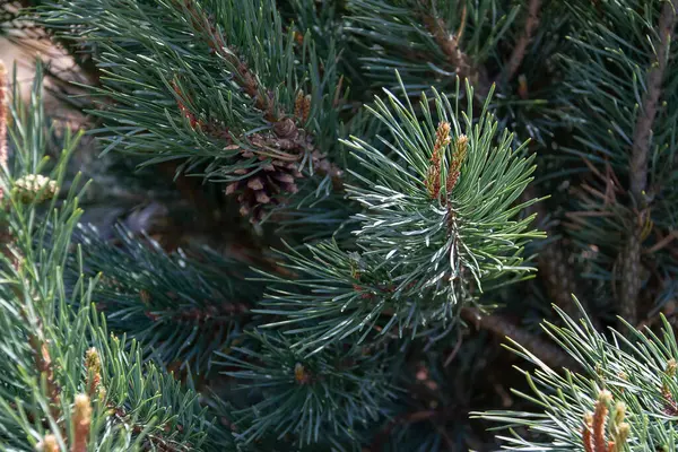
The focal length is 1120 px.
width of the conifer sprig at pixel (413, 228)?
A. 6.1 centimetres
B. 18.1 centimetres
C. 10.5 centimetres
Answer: C
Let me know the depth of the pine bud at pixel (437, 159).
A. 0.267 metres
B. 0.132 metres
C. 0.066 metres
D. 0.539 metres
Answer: D
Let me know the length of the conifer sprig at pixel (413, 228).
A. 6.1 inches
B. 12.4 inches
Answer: A
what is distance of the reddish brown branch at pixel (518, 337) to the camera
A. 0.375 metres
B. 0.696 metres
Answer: B
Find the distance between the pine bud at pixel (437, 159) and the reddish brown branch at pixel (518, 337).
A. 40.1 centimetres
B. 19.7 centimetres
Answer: B
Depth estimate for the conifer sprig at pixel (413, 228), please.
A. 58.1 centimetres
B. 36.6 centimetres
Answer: A
